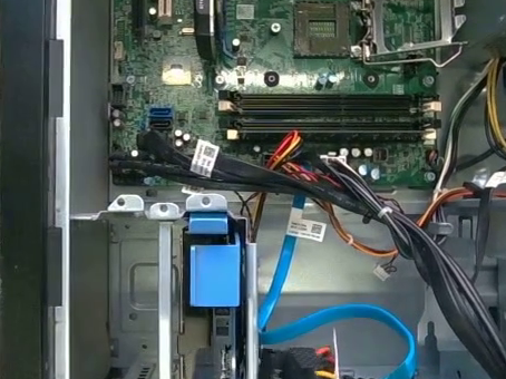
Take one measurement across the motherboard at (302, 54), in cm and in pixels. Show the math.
Real span ~ 23.8 cm
Opposite edges: (112, 50), (432, 57)
Apparent span = sqrt((432 - 112)**2 + (57 - 50)**2) = 320 px
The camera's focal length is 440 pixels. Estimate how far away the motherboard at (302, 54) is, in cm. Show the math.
Depth = focal length * real span / apparent span = 440 * 23.8 / 320 = 32.7 cm
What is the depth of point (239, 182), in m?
0.263
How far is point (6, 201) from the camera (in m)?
0.173
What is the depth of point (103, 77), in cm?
31.9
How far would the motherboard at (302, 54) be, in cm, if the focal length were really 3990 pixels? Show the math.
Depth = focal length * real span / apparent span = 3990 * 23.8 / 320 = 296.8 cm
